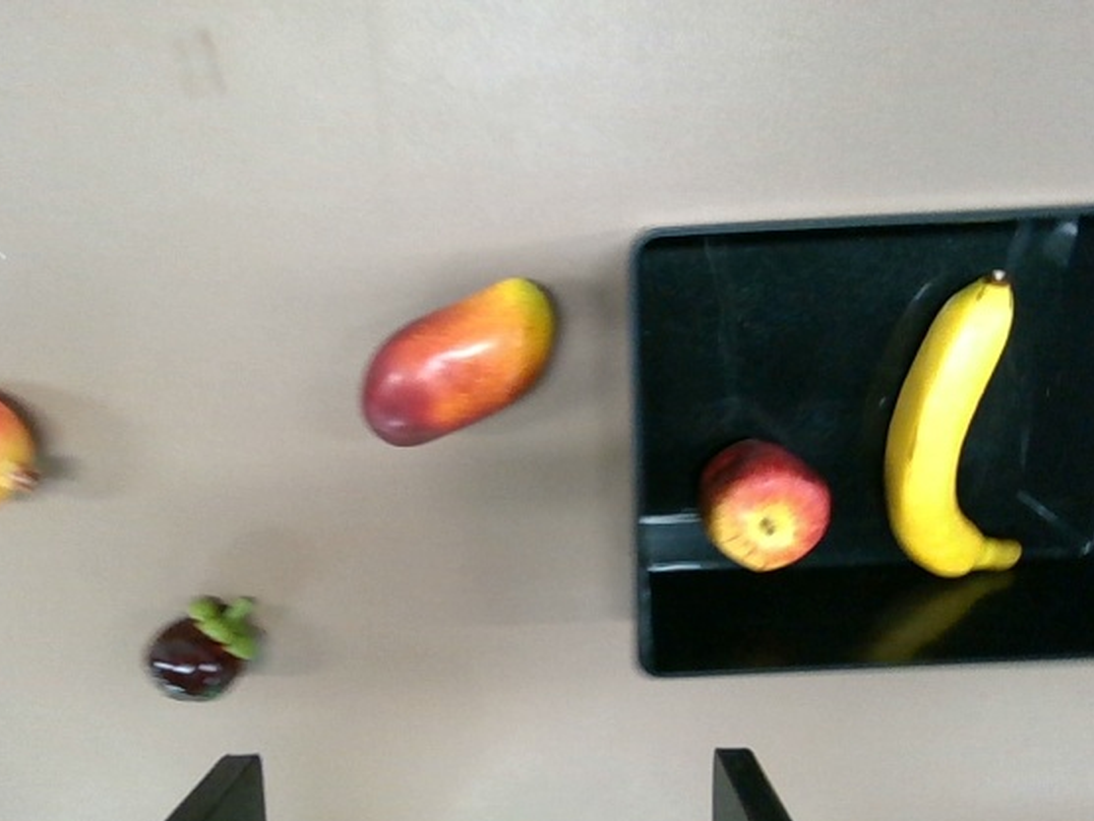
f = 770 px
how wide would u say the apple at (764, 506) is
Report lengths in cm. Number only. 7.6
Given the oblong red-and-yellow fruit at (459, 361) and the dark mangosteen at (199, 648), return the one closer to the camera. oblong red-and-yellow fruit
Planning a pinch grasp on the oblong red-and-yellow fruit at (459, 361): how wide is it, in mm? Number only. 62
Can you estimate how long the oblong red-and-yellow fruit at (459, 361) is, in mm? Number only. 119
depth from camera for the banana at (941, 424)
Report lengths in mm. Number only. 433
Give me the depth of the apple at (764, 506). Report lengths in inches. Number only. 16.7
